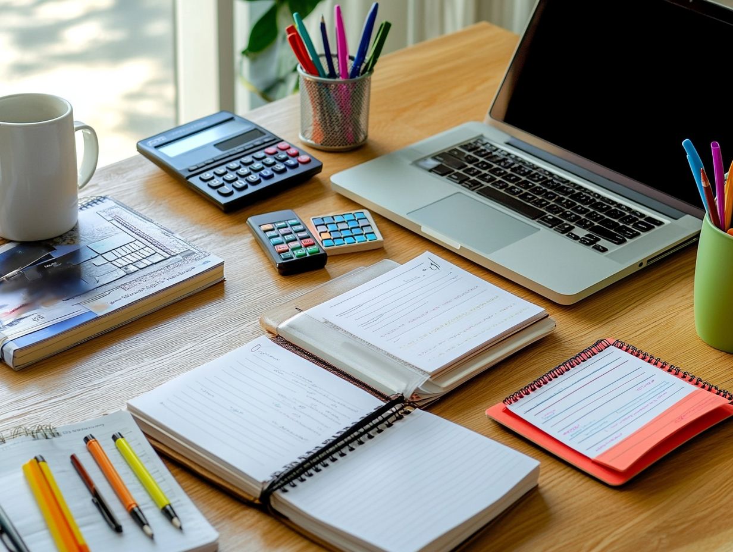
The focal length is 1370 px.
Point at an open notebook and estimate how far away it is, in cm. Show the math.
Location: (332, 451)
Opposite edges: (130, 401), (508, 504)
Apparent size = √((508 − 130)² + (504 − 401)²) = 392 px
Physical size ≈ 26.7 cm
Distance = focal length × physical size ÷ apparent size = 1370 × 26.7 ÷ 392 = 93.3 cm
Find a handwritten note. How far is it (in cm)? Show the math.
Location: (426, 314)
Opposite edges: (308, 311), (543, 314)
Apparent size = √((543 − 308)² + (314 − 311)²) = 235 px
Physical size ≈ 18.4 cm
Distance = focal length × physical size ÷ apparent size = 1370 × 18.4 ÷ 235 = 107.3 cm
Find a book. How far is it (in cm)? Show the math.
Location: (410, 325)
Opposite edges: (262, 325), (553, 327)
Apparent size = √((553 − 262)² + (327 − 325)²) = 291 px
Physical size ≈ 22.4 cm
Distance = focal length × physical size ÷ apparent size = 1370 × 22.4 ÷ 291 = 105.5 cm
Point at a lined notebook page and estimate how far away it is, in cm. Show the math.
Location: (256, 407)
Opposite edges: (131, 407), (379, 402)
Apparent size = √((379 − 131)² + (407 − 402)²) = 248 px
Physical size ≈ 17.6 cm
Distance = focal length × physical size ÷ apparent size = 1370 × 17.6 ÷ 248 = 97.2 cm
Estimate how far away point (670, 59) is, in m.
1.213
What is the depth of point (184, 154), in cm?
127.2
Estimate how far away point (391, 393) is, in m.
0.987
